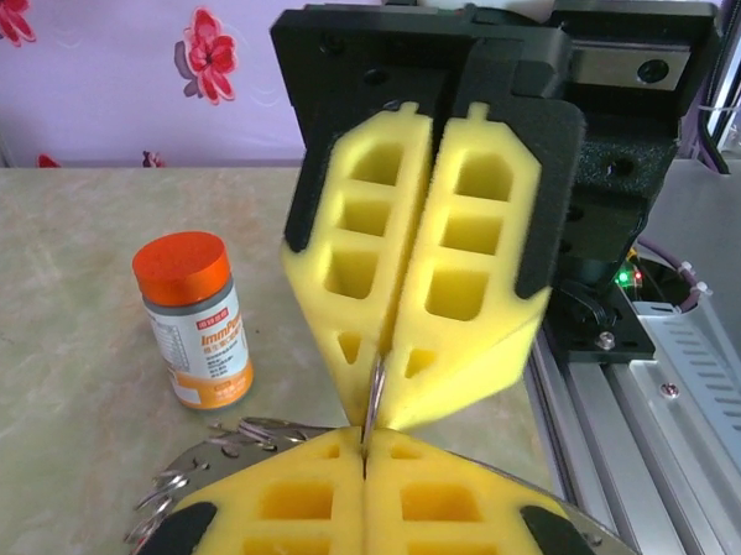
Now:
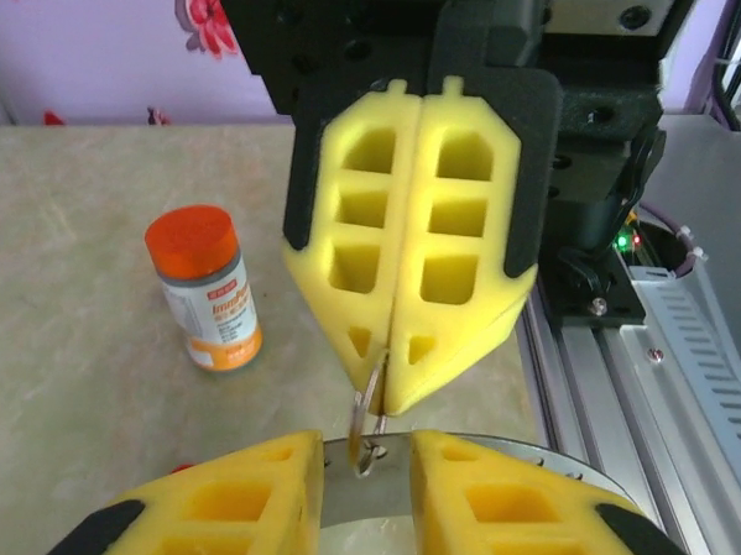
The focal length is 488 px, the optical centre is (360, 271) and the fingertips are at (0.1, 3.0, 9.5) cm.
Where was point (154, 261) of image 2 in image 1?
[141, 289]
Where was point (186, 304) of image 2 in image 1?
[173, 334]
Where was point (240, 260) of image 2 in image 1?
[232, 289]
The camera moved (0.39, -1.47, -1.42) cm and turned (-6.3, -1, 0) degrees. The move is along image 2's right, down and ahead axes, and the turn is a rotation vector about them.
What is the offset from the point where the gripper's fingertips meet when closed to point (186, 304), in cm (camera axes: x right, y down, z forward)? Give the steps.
In image 1: (173, 334)
Lens distortion: small
With the camera's turn undone = (173, 334) rotated by (6.3, 1, 0) degrees = (184, 280)
Disparity in y = 280 - 304 = -24 px
Pixels from centre = 280 - 271 = 9 px
Depth = (focal length * move down - pixels from centre * move ahead) / disparity = (488 * (-1.47) - 9 * (-1.42)) / (-24) = (-717.36 - (-12.78)) / (-24) = -704.58 / (-24) = 29.4 cm
Right of the camera = (x - centre x) * depth / focal length = (186 - 360) * 29.4 / 488 = -10.5 cm
Down from the camera = (y - centre y) * depth / focal length = (304 - 271) * 29.4 / 488 = 2.0 cm
Offset = (right, down, depth) - fingertips = (-10.5, 2.0, 29.4) - (0.1, 3.0, 9.5) = (-10.6, -1.0, 19.9) cm
Would the fingertips close on that exact spot? no
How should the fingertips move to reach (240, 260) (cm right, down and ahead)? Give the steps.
In image 1: (232, 289)
Lens distortion: small
With the camera's turn undone = (232, 289) rotated by (6.3, 1, 0) degrees = (241, 235)
Disparity in y = 235 - 260 = -25 px
Pixels from centre = 235 - 271 = -36 px
Depth = (focal length * move down - pixels from centre * move ahead) / disparity = (488 * (-1.47) - (-36) * (-1.42)) / (-25) = (-717.36 - 51.12) / (-25) = -768.48 / (-25) = 30.7 cm
Right of the camera = (x - centre x) * depth / focal length = (240 - 360) * 30.7 / 488 = -7.5 cm
Down from the camera = (y - centre y) * depth / focal length = (260 - 271) * 30.7 / 488 = -0.7 cm
Offset = (right, down, depth) - fingertips = (-7.5, -0.7, 30.7) - (0.1, 3.0, 9.5) = (-7.6, -3.7, 21.2) cm
Would the fingertips close on that exact spot? no
